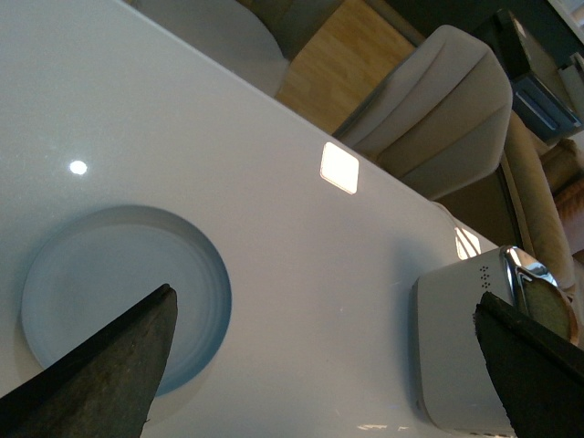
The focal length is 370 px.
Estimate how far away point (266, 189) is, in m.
0.56
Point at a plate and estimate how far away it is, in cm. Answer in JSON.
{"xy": [119, 291], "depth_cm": 36.7}
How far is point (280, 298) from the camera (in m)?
0.48
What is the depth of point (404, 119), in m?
1.11
